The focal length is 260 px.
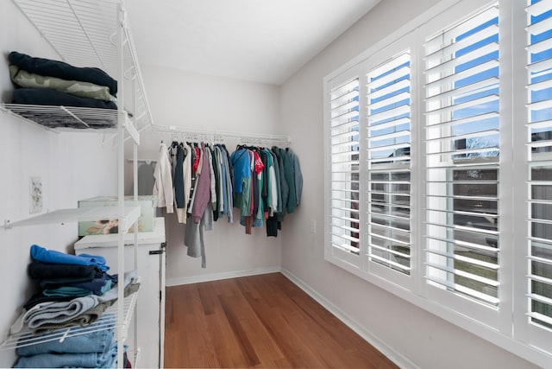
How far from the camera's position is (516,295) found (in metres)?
1.12

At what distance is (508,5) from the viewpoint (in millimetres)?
1139

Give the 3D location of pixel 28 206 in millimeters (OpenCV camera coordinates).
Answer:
(-947, 83, 989)

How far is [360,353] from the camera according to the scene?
185 cm

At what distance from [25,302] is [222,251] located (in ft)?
7.75

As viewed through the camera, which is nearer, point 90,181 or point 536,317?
point 536,317

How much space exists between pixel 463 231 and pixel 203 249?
2344 mm

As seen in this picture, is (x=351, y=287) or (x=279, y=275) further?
(x=279, y=275)

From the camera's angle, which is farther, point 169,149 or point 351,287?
point 169,149

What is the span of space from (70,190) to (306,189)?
2109mm

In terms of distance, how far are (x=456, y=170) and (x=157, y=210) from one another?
8.96 ft

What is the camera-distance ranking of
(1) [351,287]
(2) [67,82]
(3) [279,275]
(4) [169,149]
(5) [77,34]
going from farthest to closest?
1. (3) [279,275]
2. (4) [169,149]
3. (1) [351,287]
4. (5) [77,34]
5. (2) [67,82]

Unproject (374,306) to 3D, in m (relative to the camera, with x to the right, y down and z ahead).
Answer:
(0.74, 0.91, 1.94)

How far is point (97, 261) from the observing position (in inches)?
47.7

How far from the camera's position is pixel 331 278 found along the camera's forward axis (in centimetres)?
246

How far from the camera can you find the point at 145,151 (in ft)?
9.60

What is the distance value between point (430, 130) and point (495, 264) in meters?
0.78

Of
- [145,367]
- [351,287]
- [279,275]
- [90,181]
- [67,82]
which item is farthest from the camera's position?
[279,275]

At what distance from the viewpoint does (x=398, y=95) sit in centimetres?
166

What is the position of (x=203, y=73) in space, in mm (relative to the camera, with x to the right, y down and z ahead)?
(-885, -1357, 3174)

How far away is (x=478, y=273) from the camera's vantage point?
4.37 feet

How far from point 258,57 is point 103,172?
6.10 ft

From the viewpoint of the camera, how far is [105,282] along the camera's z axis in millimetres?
995
